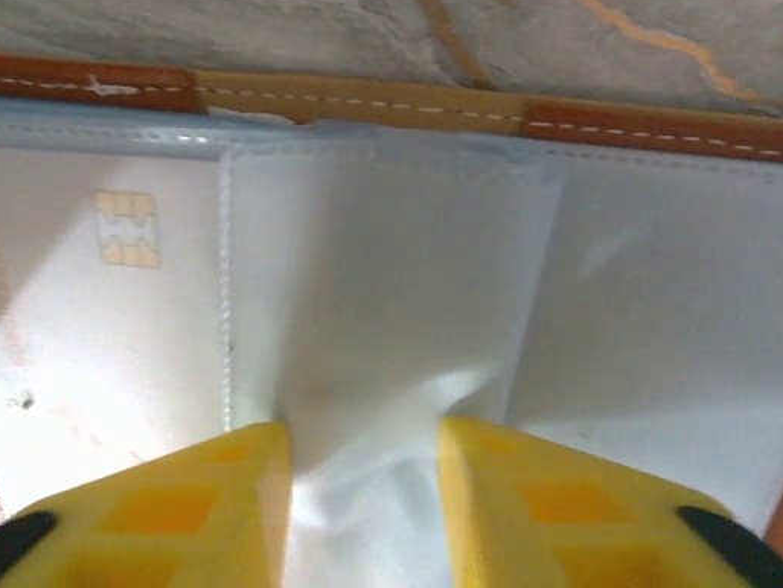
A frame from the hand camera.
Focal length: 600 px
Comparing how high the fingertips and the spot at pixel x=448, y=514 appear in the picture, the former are higher.
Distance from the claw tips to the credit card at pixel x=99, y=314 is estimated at 4.8 cm.
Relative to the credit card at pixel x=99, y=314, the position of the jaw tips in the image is lower.
